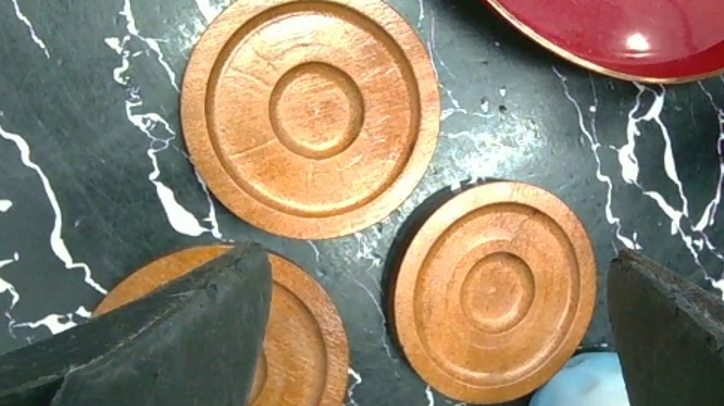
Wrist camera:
Relative to my fingers, the glossy round disc near <311, 96> is on my left.
The forward distance from the fingertips along the gripper's pointing direction to the glossy round disc near <311, 96> is 12.1 centimetres.
